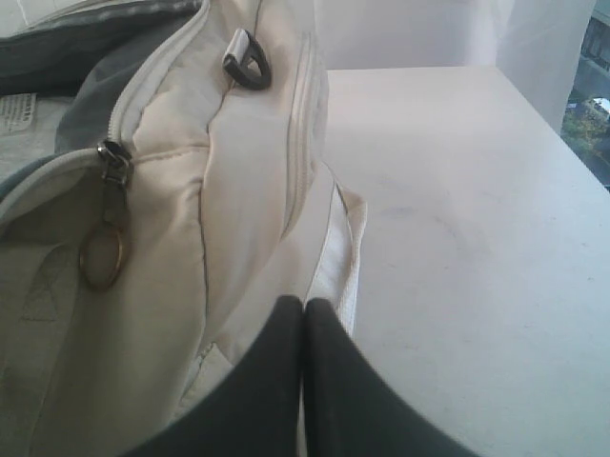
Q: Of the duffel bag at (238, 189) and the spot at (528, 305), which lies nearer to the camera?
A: duffel bag at (238, 189)
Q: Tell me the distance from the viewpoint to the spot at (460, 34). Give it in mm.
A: 685
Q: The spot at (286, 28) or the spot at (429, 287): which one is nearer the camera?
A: spot at (286, 28)
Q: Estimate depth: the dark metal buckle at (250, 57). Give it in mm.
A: 273
